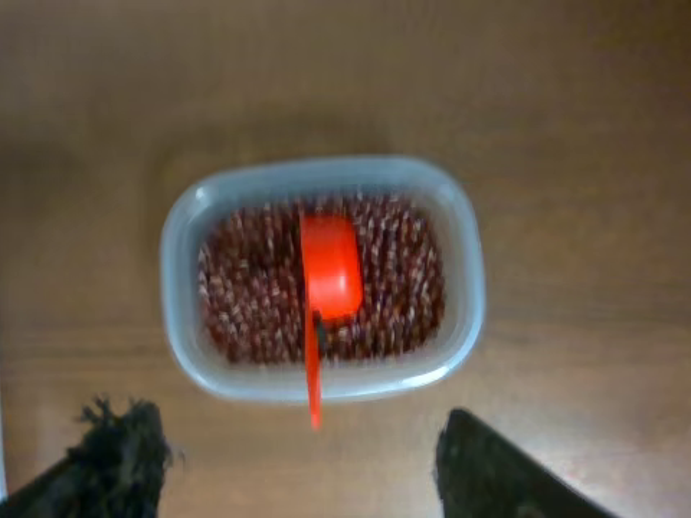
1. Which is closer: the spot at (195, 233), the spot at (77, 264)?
The spot at (195, 233).
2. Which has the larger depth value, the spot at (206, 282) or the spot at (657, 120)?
The spot at (657, 120).
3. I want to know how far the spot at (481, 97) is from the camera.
12.8 inches.
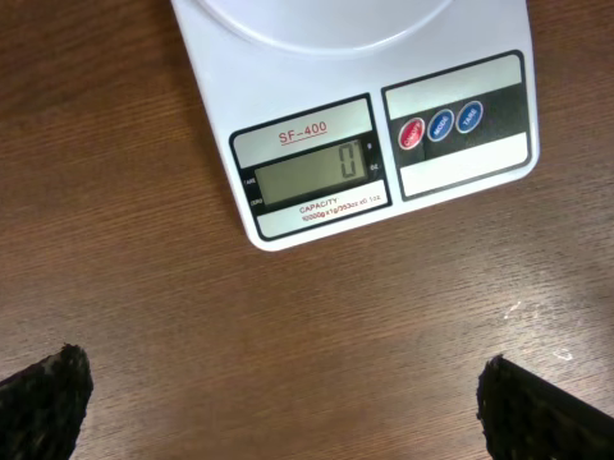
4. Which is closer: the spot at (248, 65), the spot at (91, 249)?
The spot at (248, 65).
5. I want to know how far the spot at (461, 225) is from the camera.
9.1 inches.
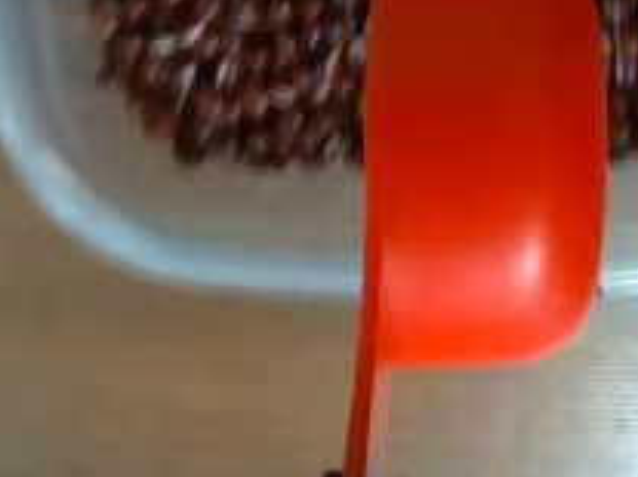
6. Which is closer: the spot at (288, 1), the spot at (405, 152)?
The spot at (405, 152).
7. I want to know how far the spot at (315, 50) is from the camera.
7.6 inches.
